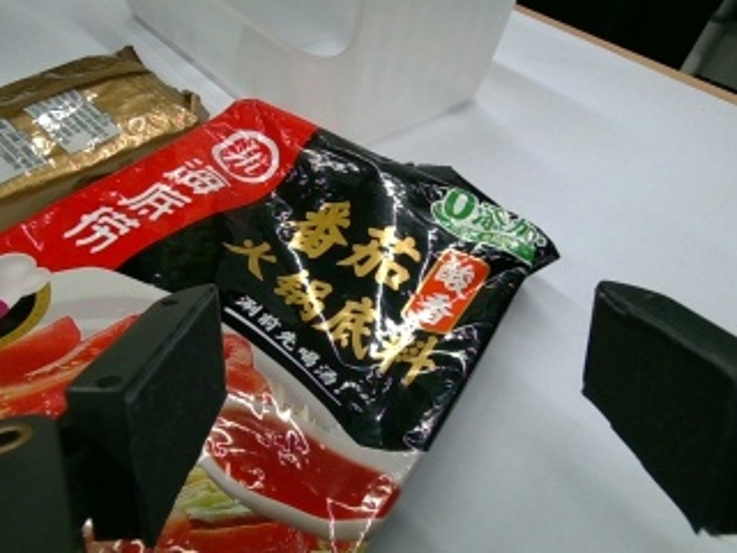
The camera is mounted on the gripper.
Does the surface at column 97, row 210 appear closer to the camera than the surface at column 609, row 312 in this picture? (yes/no)
Answer:
No
Does the surface at column 277, row 326 appear closer to the camera than the surface at column 231, row 395 in this picture? (yes/no)
Answer:
No
Does the surface at column 26, row 390 appear closer to the camera than the red packet at column 252, row 312 in this picture? (yes/no)
Answer:
Yes
